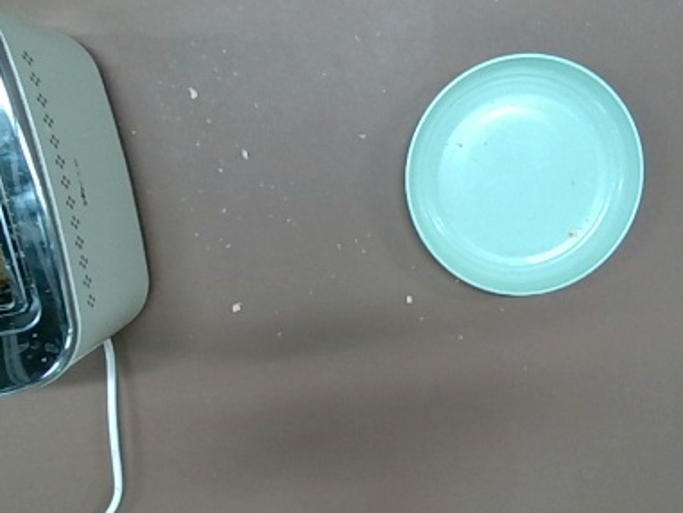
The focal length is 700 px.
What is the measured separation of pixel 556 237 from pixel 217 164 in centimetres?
29.6

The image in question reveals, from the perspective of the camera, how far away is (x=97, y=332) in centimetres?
48.7

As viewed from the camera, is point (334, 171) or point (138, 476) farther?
point (138, 476)

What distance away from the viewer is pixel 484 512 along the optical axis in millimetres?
640

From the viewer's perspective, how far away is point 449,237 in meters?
0.590

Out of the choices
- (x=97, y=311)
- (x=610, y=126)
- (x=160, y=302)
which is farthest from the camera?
(x=160, y=302)

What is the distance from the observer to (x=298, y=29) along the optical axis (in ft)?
1.891

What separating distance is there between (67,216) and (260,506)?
13.29 inches

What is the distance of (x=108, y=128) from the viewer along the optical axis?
0.559 m

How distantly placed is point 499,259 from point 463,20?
20.1 cm

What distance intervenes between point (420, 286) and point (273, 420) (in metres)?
0.180

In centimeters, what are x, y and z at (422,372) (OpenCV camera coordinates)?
(7.3, 10.4, 61.9)

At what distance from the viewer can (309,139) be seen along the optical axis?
0.590 metres

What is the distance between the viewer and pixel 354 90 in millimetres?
583

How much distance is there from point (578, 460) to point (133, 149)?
484mm

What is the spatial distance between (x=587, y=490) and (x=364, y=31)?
459 millimetres

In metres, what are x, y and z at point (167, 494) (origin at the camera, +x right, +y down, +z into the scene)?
(-0.160, 0.219, 0.641)

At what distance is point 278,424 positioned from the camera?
629 mm

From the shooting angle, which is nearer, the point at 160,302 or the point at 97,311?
the point at 97,311

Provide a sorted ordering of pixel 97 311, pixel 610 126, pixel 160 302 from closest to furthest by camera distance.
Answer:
1. pixel 97 311
2. pixel 610 126
3. pixel 160 302

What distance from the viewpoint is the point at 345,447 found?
63.1 cm

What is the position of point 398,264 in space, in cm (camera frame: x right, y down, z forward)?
(5.0, 0.7, 60.5)

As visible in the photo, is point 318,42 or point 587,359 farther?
point 587,359
